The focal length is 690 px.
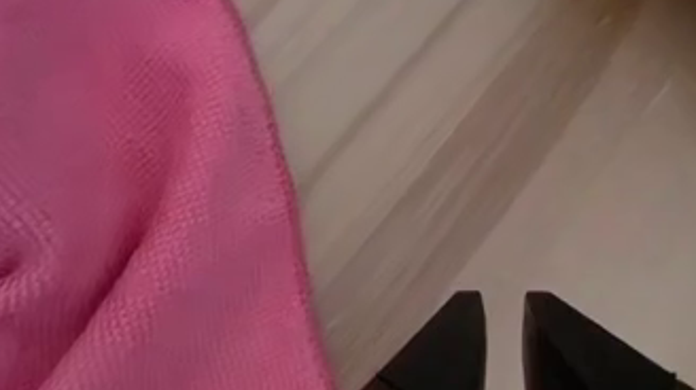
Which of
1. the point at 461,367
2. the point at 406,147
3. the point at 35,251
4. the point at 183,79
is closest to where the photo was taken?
the point at 461,367

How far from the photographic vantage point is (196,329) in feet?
0.563

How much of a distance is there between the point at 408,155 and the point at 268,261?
0.051 metres

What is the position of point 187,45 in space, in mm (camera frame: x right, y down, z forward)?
(-39, -37, 180)

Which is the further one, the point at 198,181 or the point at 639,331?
the point at 639,331

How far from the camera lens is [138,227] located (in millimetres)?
170

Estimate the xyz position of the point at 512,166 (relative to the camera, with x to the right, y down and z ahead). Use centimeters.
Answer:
(5.1, -0.9, 20.7)

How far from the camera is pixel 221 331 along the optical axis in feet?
0.577

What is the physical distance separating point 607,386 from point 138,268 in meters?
0.122

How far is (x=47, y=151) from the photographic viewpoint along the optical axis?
0.155m

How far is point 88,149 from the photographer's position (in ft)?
0.536

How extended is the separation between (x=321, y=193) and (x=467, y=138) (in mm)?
47

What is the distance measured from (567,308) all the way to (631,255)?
13.4cm

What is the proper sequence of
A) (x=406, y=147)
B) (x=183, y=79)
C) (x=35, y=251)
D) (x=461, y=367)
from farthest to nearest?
1. (x=406, y=147)
2. (x=183, y=79)
3. (x=35, y=251)
4. (x=461, y=367)

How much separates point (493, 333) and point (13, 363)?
4.82 inches

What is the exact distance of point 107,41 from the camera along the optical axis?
174mm

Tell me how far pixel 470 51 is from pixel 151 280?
0.365 feet

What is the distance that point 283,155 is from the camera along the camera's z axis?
0.616 ft

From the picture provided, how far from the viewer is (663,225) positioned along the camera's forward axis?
21.7 centimetres

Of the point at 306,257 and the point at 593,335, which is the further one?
the point at 306,257

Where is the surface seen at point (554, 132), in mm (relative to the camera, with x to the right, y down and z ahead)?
(65, -20, 211)

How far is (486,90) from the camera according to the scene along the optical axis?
0.207 meters
